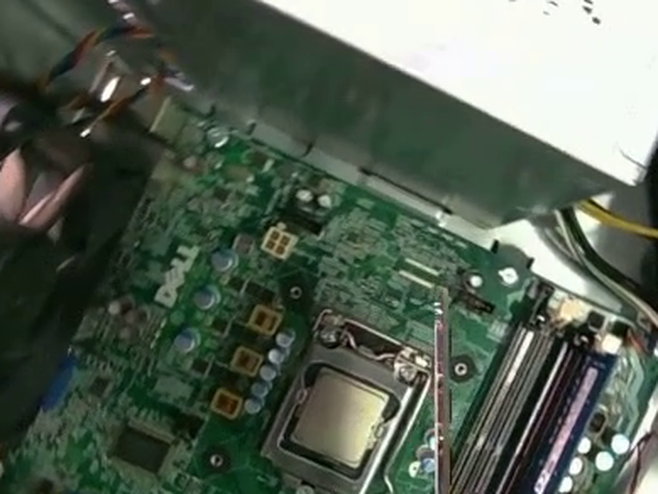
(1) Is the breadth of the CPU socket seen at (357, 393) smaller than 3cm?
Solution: No
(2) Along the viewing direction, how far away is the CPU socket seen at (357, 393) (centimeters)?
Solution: About 27.1cm
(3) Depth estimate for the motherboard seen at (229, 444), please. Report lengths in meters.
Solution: About 0.273m
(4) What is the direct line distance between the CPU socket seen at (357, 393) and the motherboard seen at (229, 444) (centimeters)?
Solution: About 5.7cm
